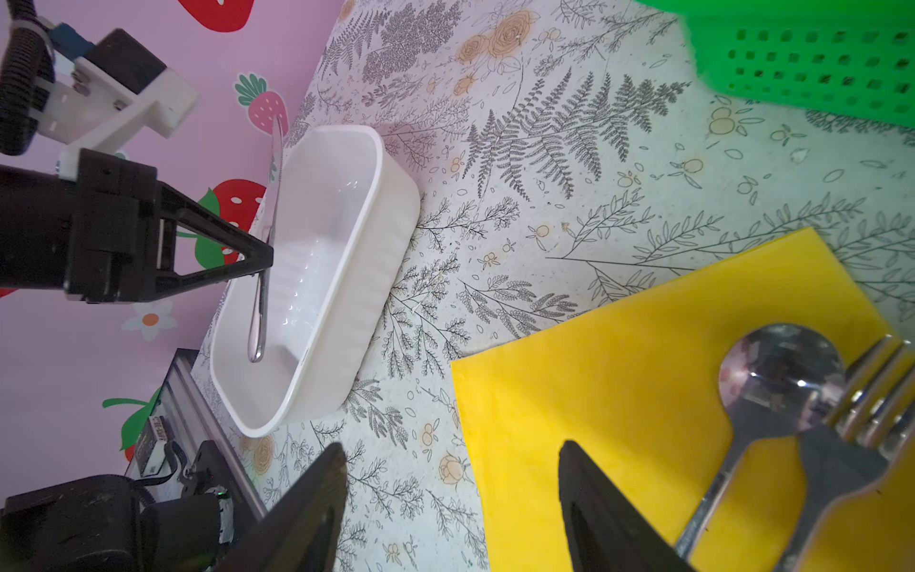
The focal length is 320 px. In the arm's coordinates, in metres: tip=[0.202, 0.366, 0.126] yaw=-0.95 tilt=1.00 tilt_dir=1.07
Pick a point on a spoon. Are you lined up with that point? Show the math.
Spoon: at (783, 372)
Where the gripper would land if lowered vertically: (559, 441)
Gap right in the image ≈ 0.097 m
Gap up in the image ≈ 0.025 m
Image right, in the arm's axes = (cos(yaw), sin(yaw)) = (cos(-0.95), sin(-0.95)) = (0.582, -0.813)
Image up, in the arm's axes = (-sin(yaw), cos(yaw)) = (0.813, 0.582)
Move = gap right × image right + gap up × image up = 0.097 × (0.582, -0.813) + 0.025 × (0.813, 0.582) = (0.077, -0.064) m
New position = tip + move = (0.202, 0.366) + (0.077, -0.064) = (0.279, 0.302) m
Distance to move = √(0.077² + (-0.064)²) = 0.100 m
Lined up (within 0.02 m)? 0.100 ≥ 0.02, so no
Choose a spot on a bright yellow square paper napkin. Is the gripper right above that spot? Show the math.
Bright yellow square paper napkin: at (608, 382)
Where the gripper would land if lowered vertically: (559, 441)
Gap right in the image ≈ 0.031 m
Gap up in the image ≈ 0.027 m
Image right, in the arm's axes = (cos(yaw), sin(yaw)) = (cos(-0.95), sin(-0.95)) = (0.582, -0.813)
Image up, in the arm's axes = (-sin(yaw), cos(yaw)) = (0.813, 0.582)
Move = gap right × image right + gap up × image up = 0.031 × (0.582, -0.813) + 0.027 × (0.813, 0.582) = (0.040, -0.009) m
New position = tip + move = (0.202, 0.366) + (0.040, -0.009) = (0.242, 0.357) m
Distance to move = √(0.040² + (-0.009)²) = 0.041 m
Lined up (within 0.02 m)? 0.041 ≥ 0.02, so no
